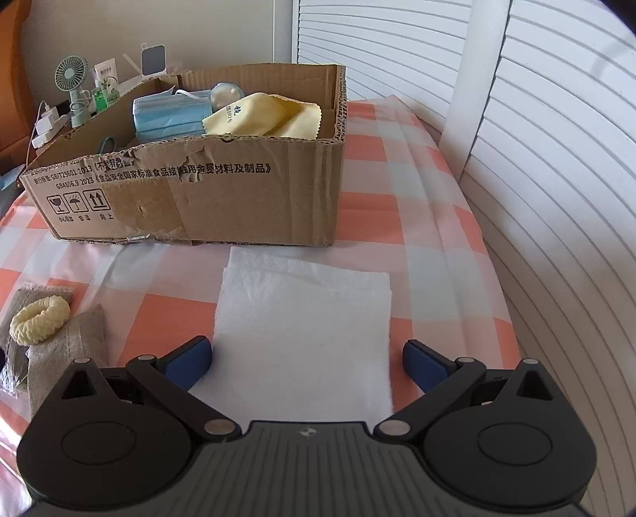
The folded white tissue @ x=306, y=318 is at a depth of 16.3 centimetres.
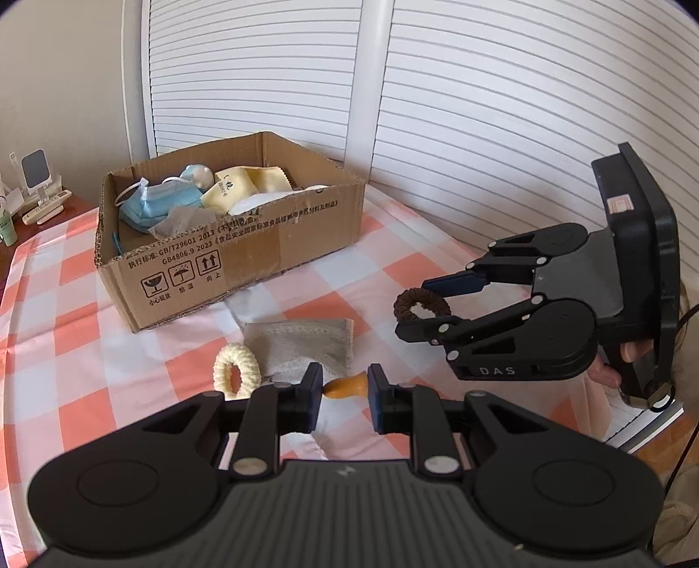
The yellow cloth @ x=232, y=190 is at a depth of 36.2 centimetres.
